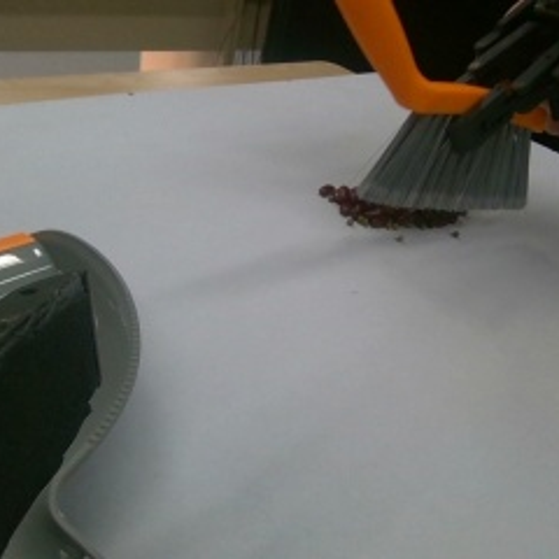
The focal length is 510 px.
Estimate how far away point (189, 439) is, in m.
0.185
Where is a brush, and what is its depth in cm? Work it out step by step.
Pixel: (453, 164)
Edge pixels: (492, 31), (492, 208)
Span in the image = 208 - 31 = 177 px
Physical span: about 11.4 cm
Distance from the camera = focal length * physical span / span in the image = 510 * 11.4 / 177 = 32.8 cm
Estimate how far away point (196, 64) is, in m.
1.701
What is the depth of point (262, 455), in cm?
18.7
